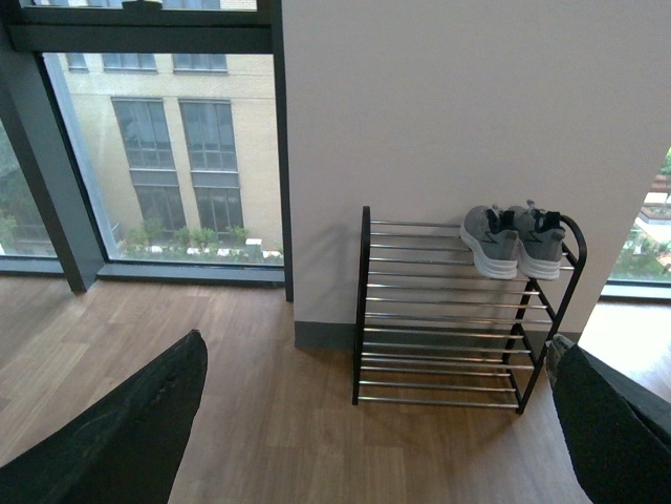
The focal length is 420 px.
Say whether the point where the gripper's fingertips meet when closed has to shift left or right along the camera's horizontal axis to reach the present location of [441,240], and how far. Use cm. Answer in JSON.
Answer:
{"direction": "right", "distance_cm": 24.0}

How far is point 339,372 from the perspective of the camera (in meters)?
1.188

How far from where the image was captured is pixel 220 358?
4.101 feet

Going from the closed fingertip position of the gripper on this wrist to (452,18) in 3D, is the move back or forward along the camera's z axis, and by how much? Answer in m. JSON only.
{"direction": "forward", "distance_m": 0.666}

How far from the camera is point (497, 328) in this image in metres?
1.070

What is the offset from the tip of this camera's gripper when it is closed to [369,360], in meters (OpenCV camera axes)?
(0.082, 0.251, 1.017)

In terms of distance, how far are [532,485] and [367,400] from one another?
0.408 m

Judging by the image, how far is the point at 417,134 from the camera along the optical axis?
877 millimetres

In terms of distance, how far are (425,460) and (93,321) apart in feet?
3.752

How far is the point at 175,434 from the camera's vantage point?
0.281 ft

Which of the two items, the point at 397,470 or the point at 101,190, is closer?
the point at 397,470

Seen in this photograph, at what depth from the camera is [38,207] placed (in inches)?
54.79

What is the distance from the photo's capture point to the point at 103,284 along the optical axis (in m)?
1.579

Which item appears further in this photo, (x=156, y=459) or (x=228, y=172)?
(x=228, y=172)

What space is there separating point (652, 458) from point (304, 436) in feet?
3.410

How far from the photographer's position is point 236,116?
1303mm

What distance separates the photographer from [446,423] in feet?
3.381

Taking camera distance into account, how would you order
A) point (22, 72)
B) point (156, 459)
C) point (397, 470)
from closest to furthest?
point (156, 459) → point (397, 470) → point (22, 72)

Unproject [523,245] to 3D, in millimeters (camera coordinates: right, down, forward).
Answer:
(365, -25, 810)

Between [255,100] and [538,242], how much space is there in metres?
0.910

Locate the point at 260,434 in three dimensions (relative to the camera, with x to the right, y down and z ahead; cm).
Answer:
(-18.5, 43.4, 103.1)

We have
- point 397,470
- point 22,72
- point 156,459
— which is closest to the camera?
point 156,459

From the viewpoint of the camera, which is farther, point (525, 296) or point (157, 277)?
point (157, 277)

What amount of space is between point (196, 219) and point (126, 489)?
5.051 ft

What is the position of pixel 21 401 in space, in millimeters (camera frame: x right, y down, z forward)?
(-858, 391, 1134)

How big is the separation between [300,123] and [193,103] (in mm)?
587

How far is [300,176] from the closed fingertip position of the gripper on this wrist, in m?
0.869
